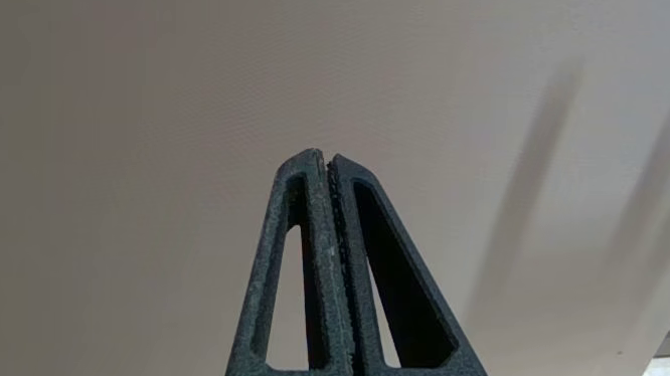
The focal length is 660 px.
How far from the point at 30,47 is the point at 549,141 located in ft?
1.355

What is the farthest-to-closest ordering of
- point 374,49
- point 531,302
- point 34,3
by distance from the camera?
1. point 531,302
2. point 374,49
3. point 34,3

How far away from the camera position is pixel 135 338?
2.040ft

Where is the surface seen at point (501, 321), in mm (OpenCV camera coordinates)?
(174, 142, 715)

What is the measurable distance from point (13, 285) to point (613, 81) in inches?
20.85

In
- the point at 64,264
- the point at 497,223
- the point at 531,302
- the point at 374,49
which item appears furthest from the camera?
the point at 531,302

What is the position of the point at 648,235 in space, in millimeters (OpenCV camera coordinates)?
(303, 47, 672)

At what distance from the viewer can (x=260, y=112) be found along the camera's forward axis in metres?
0.492

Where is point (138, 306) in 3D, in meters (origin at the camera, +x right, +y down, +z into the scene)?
(-0.185, 0.111, 0.595)

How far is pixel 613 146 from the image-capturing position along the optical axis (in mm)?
586

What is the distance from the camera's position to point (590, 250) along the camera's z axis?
0.670 metres

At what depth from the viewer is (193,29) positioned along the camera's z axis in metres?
0.440

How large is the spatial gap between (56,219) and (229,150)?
15.6cm

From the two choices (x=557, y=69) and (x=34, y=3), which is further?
(x=557, y=69)

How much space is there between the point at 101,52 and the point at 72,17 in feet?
0.098

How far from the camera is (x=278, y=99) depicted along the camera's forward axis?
0.488 metres

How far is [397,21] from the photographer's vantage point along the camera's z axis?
1.542 ft

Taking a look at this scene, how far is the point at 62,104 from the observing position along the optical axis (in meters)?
0.453

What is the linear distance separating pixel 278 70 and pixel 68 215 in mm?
210

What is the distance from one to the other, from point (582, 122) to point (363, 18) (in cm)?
21.9

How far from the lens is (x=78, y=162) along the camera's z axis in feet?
1.593

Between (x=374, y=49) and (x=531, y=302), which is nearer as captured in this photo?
(x=374, y=49)

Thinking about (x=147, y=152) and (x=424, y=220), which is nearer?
(x=147, y=152)
